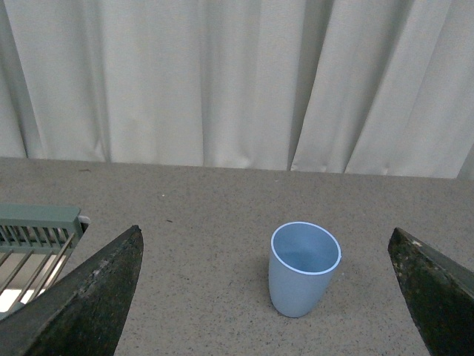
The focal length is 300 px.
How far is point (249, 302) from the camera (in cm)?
38.5
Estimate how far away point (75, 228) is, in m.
0.474
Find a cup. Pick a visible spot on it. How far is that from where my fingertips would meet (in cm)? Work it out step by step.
Where the fingertips would meet: pixel (266, 236), depth ≈ 10.2 cm
Cup: pixel (305, 255), depth ≈ 38.3 cm
Ahead = object depth - fingertip depth = 38.3 - 10.2 = 28.1 cm
Right of the fingertips ≈ 7.9 cm
Down from the fingertips ≈ 7.6 cm
Straight-line distance = √(ahead² + right² + down²) = √(28.1² + 7.9² + 7.6²) = 30.2 cm
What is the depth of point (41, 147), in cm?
65.1
